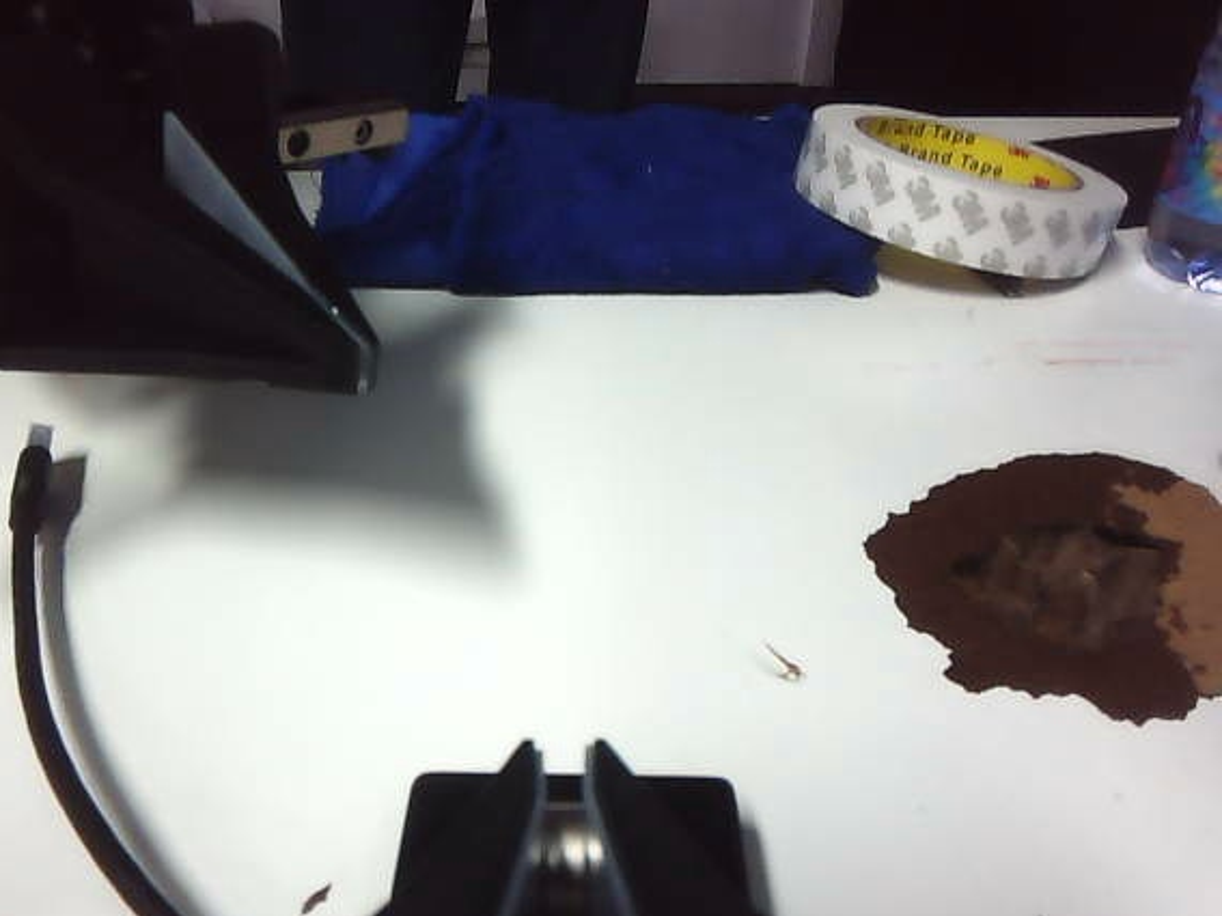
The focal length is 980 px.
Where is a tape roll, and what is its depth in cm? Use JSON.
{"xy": [970, 199], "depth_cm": 31.6}
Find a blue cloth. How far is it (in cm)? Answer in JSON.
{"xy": [505, 195], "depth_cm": 37.2}
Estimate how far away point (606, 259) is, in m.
0.335
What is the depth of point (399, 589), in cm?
21.3
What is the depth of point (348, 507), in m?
0.236
